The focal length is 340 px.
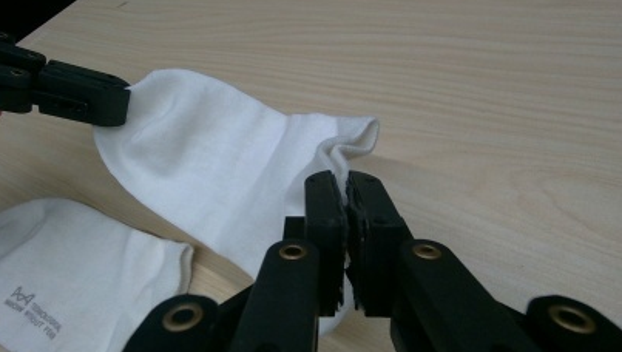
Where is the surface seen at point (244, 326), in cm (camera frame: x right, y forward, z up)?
(-1.0, 5.2, -2.4)

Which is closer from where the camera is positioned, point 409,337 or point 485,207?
point 409,337

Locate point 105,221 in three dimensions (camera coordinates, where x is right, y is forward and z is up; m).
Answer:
(-0.130, 0.209, -0.029)

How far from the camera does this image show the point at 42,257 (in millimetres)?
200

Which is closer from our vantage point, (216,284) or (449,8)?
(216,284)

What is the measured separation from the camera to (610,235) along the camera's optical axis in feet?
0.475

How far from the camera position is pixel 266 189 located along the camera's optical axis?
0.164 m

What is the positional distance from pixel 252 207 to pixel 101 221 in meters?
0.116

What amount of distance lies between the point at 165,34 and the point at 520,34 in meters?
0.318

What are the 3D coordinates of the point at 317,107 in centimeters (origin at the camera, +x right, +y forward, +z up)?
(0.4, 23.0, 4.7)

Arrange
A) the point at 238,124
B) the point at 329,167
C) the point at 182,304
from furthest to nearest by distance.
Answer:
the point at 238,124
the point at 329,167
the point at 182,304

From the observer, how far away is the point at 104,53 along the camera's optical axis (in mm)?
351

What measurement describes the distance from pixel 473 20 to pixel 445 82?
0.230 ft

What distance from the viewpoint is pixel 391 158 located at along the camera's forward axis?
0.193 m

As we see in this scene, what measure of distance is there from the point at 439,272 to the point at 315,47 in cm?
24.1

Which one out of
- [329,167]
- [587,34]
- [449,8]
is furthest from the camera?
[449,8]

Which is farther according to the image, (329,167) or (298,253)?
(329,167)

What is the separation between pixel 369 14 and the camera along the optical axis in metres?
0.282

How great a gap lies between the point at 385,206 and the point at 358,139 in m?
0.055

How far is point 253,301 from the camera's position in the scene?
5.8 cm

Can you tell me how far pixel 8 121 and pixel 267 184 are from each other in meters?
0.310

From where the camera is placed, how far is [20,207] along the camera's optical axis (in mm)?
228

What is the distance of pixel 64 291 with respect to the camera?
0.184m
